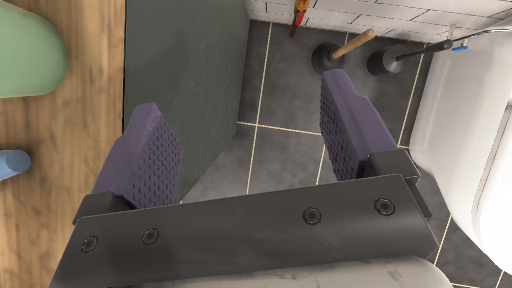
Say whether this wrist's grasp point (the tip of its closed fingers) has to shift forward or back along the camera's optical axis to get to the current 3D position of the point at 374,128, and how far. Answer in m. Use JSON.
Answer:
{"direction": "back", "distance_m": 0.046}

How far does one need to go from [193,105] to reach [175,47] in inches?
4.73

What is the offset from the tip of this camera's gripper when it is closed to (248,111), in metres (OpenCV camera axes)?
(-0.025, -0.122, 0.902)

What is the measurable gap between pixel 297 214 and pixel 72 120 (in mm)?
208

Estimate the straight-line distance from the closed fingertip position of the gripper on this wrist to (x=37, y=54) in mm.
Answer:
146

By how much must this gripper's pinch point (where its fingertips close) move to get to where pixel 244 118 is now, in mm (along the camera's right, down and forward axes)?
(-42, -93, 909)

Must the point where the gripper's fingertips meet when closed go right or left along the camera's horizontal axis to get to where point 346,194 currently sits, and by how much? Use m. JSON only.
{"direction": "right", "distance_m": 0.030}

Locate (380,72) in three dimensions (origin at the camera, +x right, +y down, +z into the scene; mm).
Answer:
(456, -262, 894)

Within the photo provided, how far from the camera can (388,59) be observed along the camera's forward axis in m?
0.827

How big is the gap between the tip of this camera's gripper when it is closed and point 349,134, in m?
0.061

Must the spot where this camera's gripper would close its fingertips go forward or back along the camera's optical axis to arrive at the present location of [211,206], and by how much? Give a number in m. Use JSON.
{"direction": "back", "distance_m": 0.062}

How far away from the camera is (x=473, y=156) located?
634mm

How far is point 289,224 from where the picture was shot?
61 millimetres

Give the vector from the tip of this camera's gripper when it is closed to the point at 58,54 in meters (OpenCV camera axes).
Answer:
(-0.136, -0.049, 0.046)

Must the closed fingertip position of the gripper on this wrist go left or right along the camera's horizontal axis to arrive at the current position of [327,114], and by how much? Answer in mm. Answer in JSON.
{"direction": "right", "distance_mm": 39}

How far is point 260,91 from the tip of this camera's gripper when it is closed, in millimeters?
906

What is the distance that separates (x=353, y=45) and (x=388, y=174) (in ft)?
2.222

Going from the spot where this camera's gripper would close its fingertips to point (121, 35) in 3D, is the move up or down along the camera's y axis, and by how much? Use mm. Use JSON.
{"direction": "up", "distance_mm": 72}

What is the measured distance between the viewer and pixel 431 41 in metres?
0.920

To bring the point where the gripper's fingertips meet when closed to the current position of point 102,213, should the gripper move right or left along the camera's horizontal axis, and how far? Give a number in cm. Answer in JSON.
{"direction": "left", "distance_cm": 4.4}
